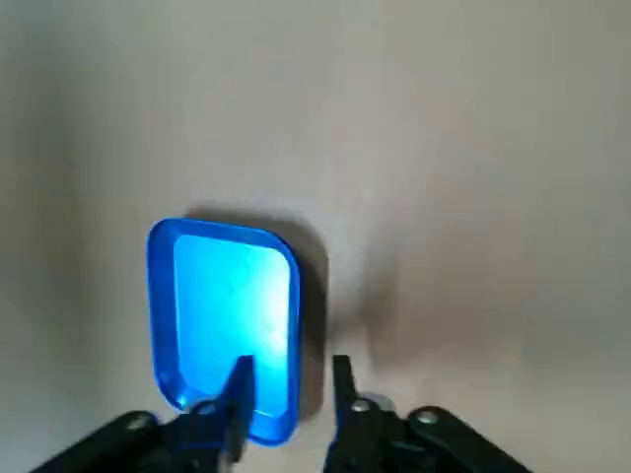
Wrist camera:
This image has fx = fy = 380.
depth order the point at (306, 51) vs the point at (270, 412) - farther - The point at (270, 412)
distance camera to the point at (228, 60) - 6.7 in
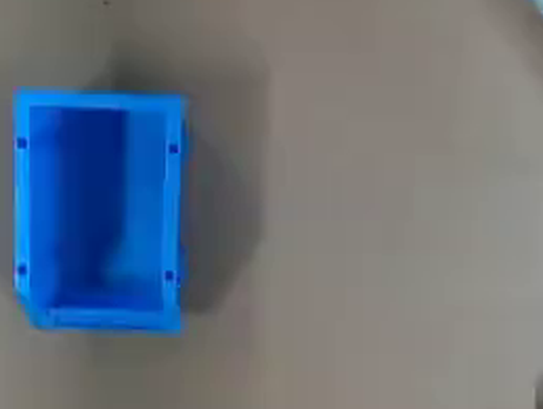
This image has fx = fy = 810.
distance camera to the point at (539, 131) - 24.7 in
